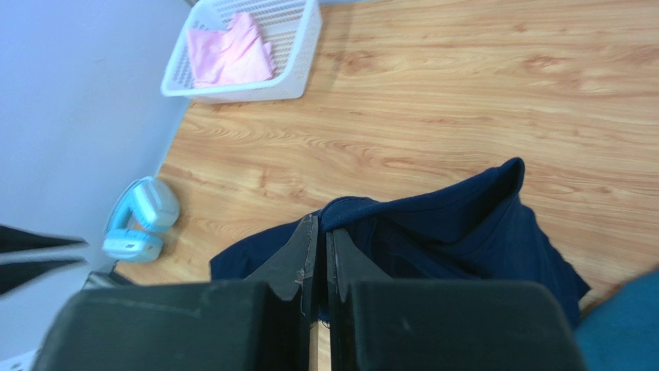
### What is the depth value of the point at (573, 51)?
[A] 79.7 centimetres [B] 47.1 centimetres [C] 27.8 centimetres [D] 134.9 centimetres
B

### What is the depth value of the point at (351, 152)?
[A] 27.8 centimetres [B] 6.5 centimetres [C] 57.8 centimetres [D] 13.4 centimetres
C

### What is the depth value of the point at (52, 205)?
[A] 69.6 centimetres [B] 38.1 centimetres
A

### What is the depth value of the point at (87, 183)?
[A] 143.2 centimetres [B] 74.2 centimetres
B

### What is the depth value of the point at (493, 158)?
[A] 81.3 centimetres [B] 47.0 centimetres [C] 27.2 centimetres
B

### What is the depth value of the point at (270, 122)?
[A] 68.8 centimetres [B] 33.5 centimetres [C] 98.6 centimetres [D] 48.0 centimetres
A

